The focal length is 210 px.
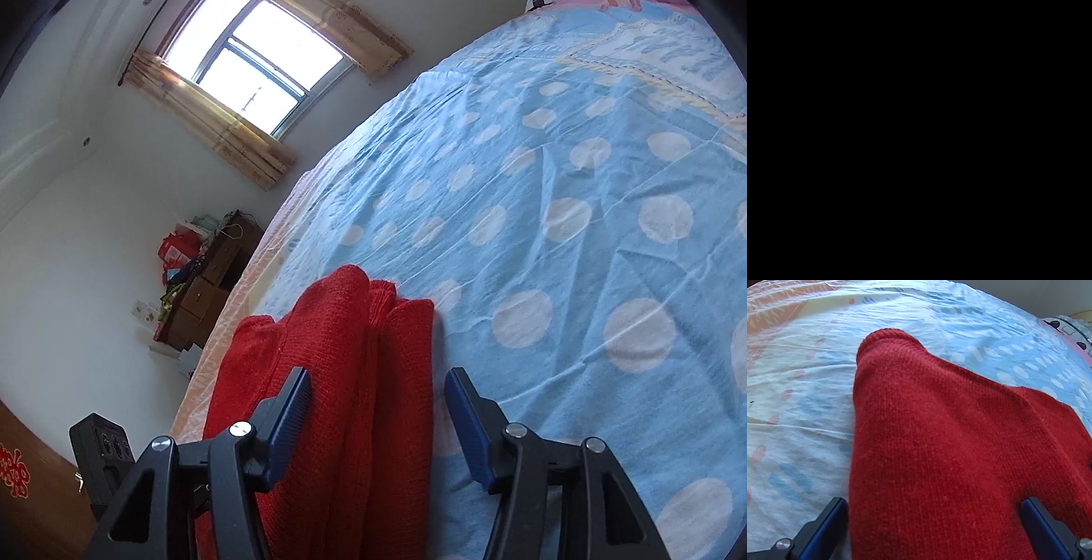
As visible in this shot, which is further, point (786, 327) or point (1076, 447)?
point (786, 327)

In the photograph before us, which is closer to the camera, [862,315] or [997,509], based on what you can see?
[997,509]

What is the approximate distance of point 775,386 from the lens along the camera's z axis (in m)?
0.15

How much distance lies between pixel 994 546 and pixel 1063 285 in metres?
2.25

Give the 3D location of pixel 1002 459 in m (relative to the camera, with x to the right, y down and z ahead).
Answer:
(0.047, 0.022, 0.112)

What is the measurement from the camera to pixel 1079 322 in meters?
1.02

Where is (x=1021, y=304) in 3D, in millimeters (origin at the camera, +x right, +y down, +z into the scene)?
(1000, -1196, 1717)

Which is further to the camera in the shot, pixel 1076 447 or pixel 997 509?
pixel 1076 447

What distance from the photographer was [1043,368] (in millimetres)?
351

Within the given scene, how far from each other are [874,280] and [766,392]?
0.54m

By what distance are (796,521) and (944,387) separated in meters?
0.12

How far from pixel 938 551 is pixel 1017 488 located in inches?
2.39

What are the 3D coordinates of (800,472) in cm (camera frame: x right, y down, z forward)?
(-7.1, 2.9, 10.9)

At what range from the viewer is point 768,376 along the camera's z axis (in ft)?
0.51

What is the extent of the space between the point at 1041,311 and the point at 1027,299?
18.6 centimetres

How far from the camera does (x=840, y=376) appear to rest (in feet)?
0.59

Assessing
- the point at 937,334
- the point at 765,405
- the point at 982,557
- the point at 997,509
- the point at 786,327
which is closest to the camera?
the point at 982,557

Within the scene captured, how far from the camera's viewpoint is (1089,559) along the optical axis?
0.04m

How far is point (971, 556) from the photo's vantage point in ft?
0.22

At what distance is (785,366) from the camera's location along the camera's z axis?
0.17 metres

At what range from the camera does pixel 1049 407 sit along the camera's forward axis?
0.17 metres

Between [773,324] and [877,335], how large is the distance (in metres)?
0.19

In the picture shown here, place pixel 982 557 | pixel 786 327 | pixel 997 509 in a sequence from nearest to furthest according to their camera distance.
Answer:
pixel 982 557 < pixel 997 509 < pixel 786 327
